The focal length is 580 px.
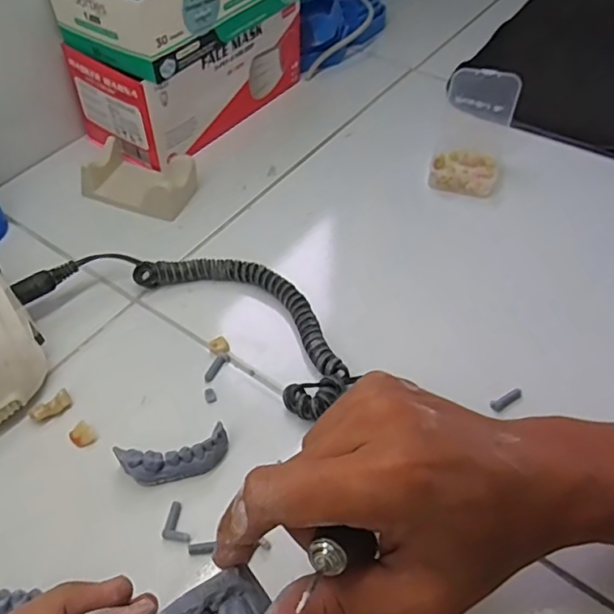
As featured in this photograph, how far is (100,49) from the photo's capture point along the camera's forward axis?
45.5cm

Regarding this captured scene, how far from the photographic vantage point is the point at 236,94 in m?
0.538

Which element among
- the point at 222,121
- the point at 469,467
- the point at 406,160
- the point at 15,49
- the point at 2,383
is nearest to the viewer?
the point at 469,467

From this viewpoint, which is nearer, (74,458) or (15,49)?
(74,458)

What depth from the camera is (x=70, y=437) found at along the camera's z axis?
34.7 centimetres

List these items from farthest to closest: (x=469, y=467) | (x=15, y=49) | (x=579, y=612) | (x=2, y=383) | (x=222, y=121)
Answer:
(x=222, y=121) → (x=15, y=49) → (x=2, y=383) → (x=579, y=612) → (x=469, y=467)

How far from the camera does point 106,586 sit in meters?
0.228

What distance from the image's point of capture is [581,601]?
0.297 metres

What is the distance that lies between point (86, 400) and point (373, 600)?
0.232 meters

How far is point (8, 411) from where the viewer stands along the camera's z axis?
1.134ft

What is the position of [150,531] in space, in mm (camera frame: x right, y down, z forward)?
(-87, 125, 313)

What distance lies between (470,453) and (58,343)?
29.4 centimetres

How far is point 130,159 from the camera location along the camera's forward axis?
514 millimetres

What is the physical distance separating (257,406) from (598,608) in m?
0.213

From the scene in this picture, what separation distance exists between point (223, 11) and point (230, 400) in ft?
0.985

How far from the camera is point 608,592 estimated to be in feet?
0.987

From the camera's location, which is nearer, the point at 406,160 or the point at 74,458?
the point at 74,458

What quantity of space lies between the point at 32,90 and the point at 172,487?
1.180 ft

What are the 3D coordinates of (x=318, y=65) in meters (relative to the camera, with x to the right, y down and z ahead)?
(0.011, -0.245, 0.611)

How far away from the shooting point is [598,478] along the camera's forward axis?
0.244 metres

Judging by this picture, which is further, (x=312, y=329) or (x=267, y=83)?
(x=267, y=83)

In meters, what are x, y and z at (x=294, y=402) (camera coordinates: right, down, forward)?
(-0.008, 0.060, 0.359)

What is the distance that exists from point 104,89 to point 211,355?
0.816 ft
